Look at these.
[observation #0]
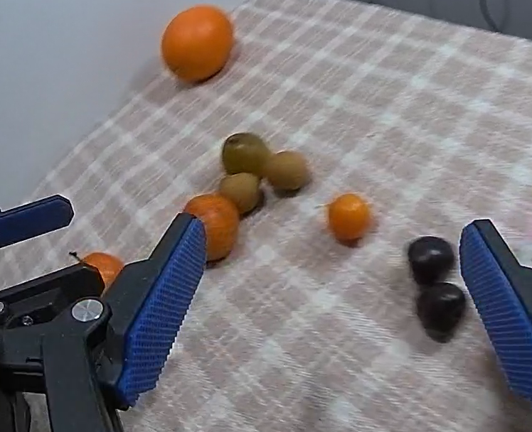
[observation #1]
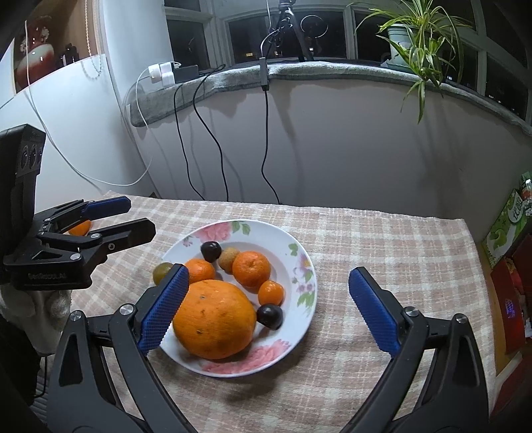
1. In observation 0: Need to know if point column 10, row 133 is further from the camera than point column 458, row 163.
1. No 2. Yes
2. Yes
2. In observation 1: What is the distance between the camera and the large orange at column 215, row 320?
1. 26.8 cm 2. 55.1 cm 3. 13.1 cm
3. 13.1 cm
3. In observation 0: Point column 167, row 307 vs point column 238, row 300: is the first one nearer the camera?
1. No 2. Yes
2. Yes
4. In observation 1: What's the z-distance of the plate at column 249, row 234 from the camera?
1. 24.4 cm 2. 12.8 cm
1. 24.4 cm
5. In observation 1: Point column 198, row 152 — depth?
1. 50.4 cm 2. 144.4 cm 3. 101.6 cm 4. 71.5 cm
1. 50.4 cm
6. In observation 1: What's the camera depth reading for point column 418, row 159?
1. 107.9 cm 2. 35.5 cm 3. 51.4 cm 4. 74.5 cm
2. 35.5 cm
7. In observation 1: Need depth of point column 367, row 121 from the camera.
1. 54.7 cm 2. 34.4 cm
2. 34.4 cm
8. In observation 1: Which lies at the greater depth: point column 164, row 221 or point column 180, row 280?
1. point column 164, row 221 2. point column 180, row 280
1. point column 164, row 221
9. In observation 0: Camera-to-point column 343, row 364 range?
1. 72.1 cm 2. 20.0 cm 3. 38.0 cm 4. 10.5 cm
2. 20.0 cm
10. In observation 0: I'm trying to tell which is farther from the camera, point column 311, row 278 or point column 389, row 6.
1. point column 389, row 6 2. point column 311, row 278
1. point column 389, row 6
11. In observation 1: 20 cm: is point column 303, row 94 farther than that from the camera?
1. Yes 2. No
1. Yes
